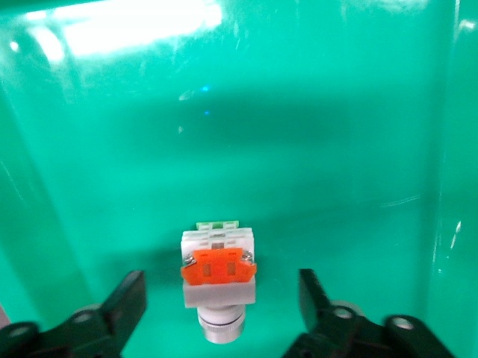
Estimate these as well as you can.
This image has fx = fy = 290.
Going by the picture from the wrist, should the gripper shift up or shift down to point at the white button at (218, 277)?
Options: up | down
up
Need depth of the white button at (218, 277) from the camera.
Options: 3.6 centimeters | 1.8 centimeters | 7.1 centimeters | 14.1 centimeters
14.1 centimeters
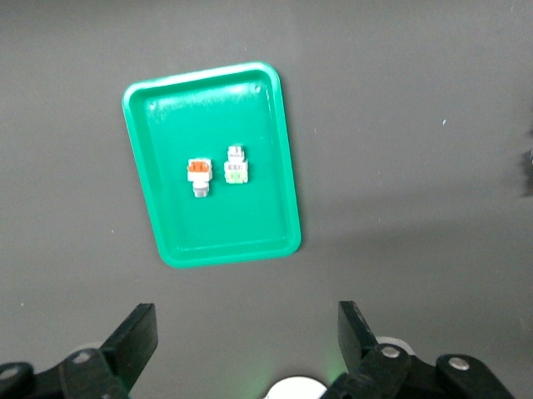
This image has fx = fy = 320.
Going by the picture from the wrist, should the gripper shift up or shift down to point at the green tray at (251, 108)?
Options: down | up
up
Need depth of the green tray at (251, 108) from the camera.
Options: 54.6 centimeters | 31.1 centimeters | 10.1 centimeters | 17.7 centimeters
54.6 centimeters
